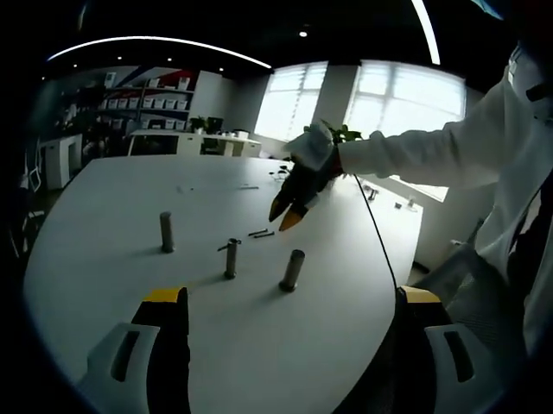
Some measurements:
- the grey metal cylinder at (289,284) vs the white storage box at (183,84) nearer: The grey metal cylinder
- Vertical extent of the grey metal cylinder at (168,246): 6.5 cm
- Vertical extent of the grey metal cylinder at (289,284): 6.4 cm
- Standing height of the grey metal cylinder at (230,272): 6.4 cm
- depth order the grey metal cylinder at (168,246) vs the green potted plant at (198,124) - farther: The green potted plant
